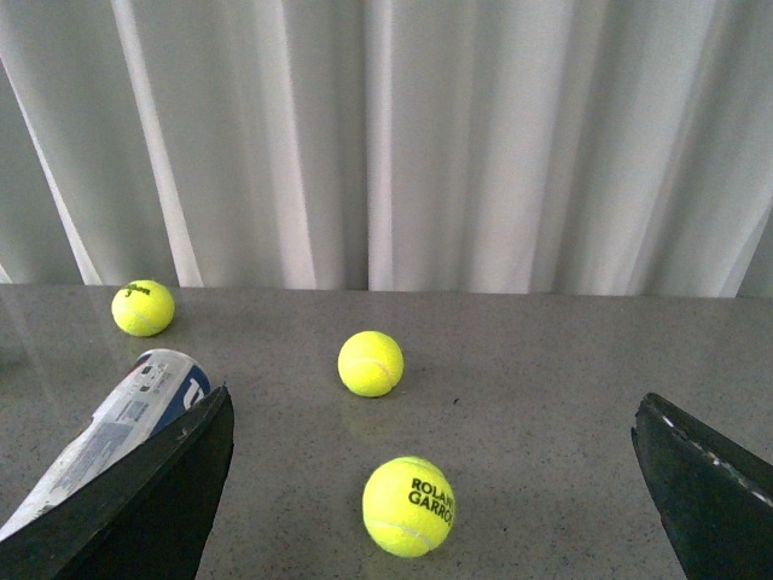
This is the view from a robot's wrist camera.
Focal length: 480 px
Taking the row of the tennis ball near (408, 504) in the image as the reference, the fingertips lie above it.
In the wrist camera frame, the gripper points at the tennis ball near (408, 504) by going down.
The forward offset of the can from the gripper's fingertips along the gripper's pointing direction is 9 in.
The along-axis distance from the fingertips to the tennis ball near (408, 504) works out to 5 in.
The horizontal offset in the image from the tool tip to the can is 8 in to the left.
